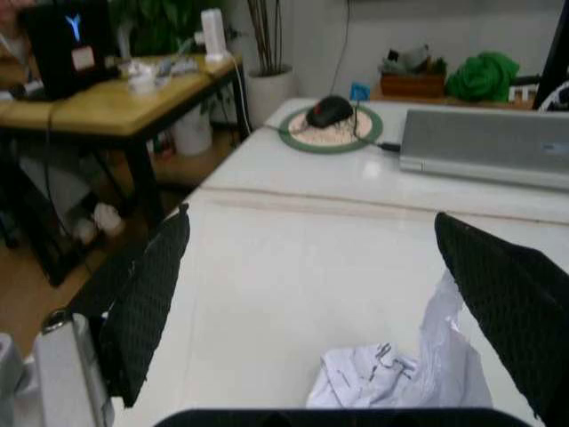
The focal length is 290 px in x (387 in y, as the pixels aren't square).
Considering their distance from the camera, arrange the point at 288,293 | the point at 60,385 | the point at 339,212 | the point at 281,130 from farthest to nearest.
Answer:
the point at 281,130, the point at 339,212, the point at 288,293, the point at 60,385

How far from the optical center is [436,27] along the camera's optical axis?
1.910 m

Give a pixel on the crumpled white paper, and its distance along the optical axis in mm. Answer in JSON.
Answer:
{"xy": [401, 374], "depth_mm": 224}

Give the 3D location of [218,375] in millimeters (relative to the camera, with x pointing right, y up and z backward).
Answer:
(-58, -107, -258)

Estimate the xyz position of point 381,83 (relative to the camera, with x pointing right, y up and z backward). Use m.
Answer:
(0.646, 0.653, -1.887)

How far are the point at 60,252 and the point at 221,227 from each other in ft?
5.177

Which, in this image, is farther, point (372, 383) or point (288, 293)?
point (288, 293)

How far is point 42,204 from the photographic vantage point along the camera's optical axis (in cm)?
148.9

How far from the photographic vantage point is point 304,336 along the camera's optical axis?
0.275 meters

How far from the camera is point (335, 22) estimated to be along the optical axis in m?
2.149

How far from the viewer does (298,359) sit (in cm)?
25.9

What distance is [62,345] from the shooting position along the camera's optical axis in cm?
6.2

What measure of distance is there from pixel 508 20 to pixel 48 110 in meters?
2.429

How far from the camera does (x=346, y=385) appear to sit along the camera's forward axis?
0.236 m

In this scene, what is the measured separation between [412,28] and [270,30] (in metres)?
1.046

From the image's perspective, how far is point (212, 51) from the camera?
1.354 meters

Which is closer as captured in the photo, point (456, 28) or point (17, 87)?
point (17, 87)

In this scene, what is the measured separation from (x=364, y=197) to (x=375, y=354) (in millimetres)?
216
